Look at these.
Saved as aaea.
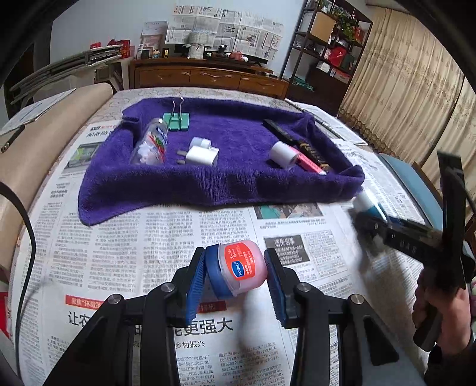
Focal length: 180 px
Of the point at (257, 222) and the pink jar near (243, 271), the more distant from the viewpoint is the point at (257, 222).
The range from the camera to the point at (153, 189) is 15.1 centimeters.
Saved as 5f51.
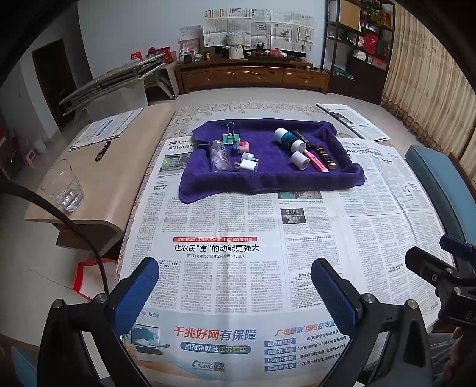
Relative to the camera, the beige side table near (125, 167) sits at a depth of 34.2 centimeters.
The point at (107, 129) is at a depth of 46.2 centimeters.
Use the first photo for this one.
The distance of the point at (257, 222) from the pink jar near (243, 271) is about 7.9 centimeters.
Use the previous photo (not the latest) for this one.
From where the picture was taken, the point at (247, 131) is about 29.1 centimeters away.
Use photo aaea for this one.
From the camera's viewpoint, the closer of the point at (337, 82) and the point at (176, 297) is the point at (176, 297).
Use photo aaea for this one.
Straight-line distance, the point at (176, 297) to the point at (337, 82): 298.7 centimeters.
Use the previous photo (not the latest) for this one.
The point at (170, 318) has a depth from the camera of 6.1 centimeters.
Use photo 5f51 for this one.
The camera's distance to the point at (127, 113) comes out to 52.2 centimeters.
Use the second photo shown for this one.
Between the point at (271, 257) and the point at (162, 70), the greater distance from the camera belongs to the point at (162, 70).
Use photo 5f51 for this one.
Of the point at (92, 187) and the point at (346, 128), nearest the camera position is the point at (92, 187).
